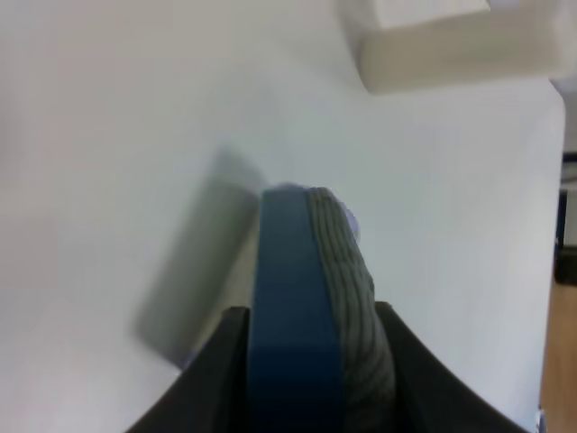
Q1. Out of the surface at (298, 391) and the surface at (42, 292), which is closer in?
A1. Depth-wise, of the surface at (298, 391) and the surface at (42, 292), the nearer is the surface at (298, 391).

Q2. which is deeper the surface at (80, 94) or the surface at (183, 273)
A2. Looking at the surface at (80, 94) and the surface at (183, 273), the one further back is the surface at (183, 273).

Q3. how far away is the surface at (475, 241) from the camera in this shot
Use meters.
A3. The distance from the camera to the surface at (475, 241) comes out to 0.614 m.

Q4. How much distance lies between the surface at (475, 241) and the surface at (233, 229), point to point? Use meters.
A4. The 3D distance between the surface at (475, 241) and the surface at (233, 229) comes to 0.371 m.

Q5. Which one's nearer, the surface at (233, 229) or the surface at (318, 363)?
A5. Out of the surface at (233, 229) and the surface at (318, 363), closest to the camera is the surface at (318, 363).

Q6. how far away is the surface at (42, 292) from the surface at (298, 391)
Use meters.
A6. Between the surface at (298, 391) and the surface at (42, 292), the distance is 0.195 m.

